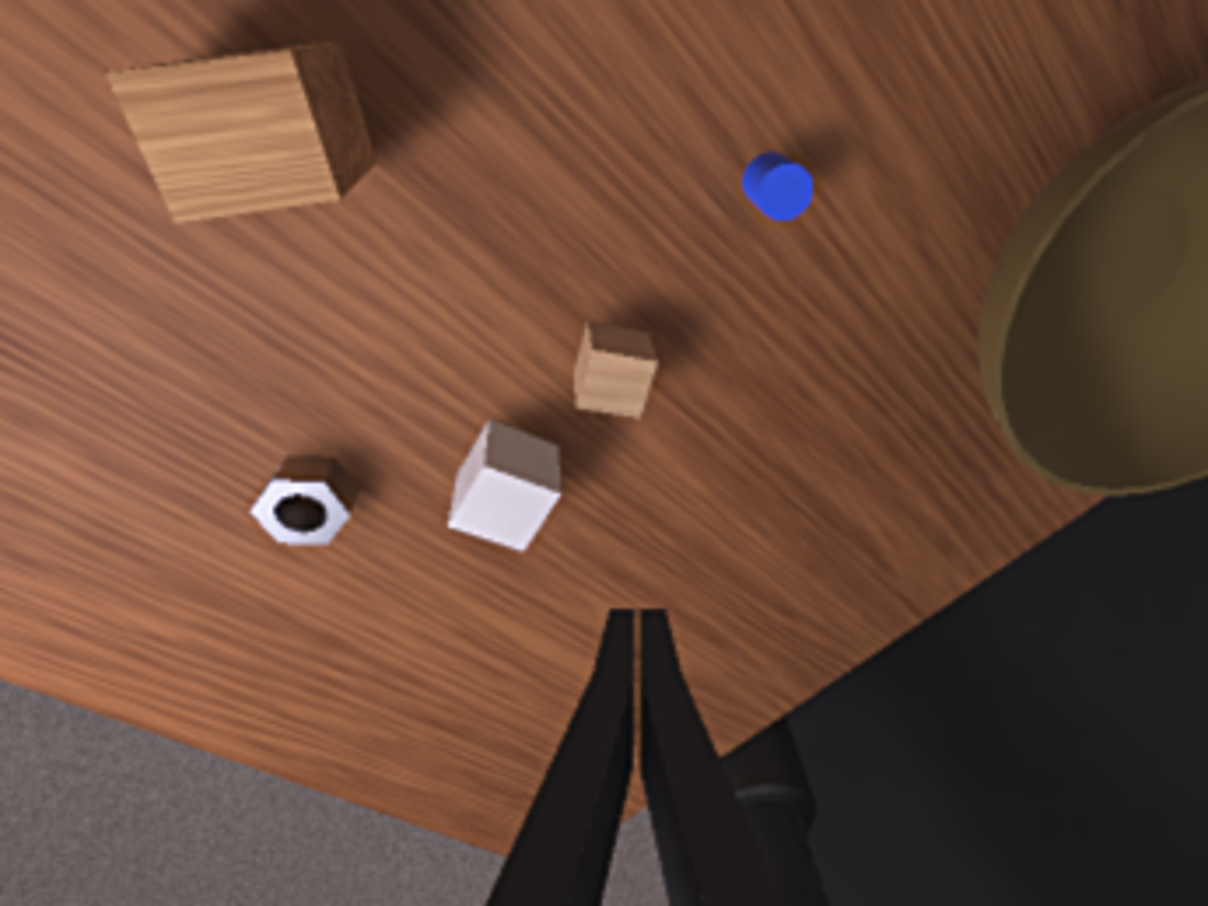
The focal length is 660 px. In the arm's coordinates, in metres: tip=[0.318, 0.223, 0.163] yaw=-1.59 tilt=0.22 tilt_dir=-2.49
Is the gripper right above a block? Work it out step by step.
Block: at (614, 369)
Where the gripper would land: (585, 306)
Offset right in the picture: about 0.009 m
Offset up in the picture: about -0.014 m
Picture right, in the arm's axes = (cos(yaw), sin(yaw)) = (cos(-1.59), sin(-1.59)) = (-0.019, -1.000)
Picture up, in the arm's axes = (-sin(yaw), cos(yaw)) = (1.000, -0.019)
Move = offset right * picture right + offset up * picture up = 0.009 * (-0.019, -1.000) + (-0.014) * (1.000, -0.019) = (-0.014, -0.009) m
Goal = tip + move = (0.318, 0.223) + (-0.014, -0.009) = (0.304, 0.214) m
Distance to move = sqrt((-0.014)^2 + (-0.009)^2) = 0.017 m
Lined up (within 0.02 m)? 0.017 < 0.02, so yes
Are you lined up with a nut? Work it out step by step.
Nut: at (306, 515)
Where the gripper would land: (585, 306)
Offset right in the picture: about -0.120 m
Offset up in the picture: about -0.087 m
Picture right, in the arm's axes = (cos(yaw), sin(yaw)) = (cos(-1.59), sin(-1.59)) = (-0.019, -1.000)
Picture up, in the arm's axes = (-sin(yaw), cos(yaw)) = (1.000, -0.019)
Move = offset right * picture right + offset up * picture up = -0.120 * (-0.019, -1.000) + (-0.087) * (1.000, -0.019) = (-0.085, 0.122) m
Goal = tip + move = (0.318, 0.223) + (-0.085, 0.122) = (0.233, 0.345) m
Distance to move = sqrt((-0.085)^2 + 0.122^2) = 0.149 m
Lined up (within 0.02 m)? 0.149 >= 0.02, so no
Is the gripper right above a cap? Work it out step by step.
Cap: at (779, 187)
Where the gripper would land: (585, 306)
Offset right in the picture: about 0.067 m
Offset up in the picture: about 0.051 m
Picture right, in the arm's axes = (cos(yaw), sin(yaw)) = (cos(-1.59), sin(-1.59)) = (-0.019, -1.000)
Picture up, in the arm's axes = (-sin(yaw), cos(yaw)) = (1.000, -0.019)
Move = offset right * picture right + offset up * picture up = 0.067 * (-0.019, -1.000) + 0.051 * (1.000, -0.019) = (0.050, -0.068) m
Goal = tip + move = (0.318, 0.223) + (0.050, -0.068) = (0.368, 0.155) m
Distance to move = sqrt(0.050^2 + (-0.068)^2) = 0.084 m
Lined up (within 0.02 m)? 0.084 >= 0.02, so no
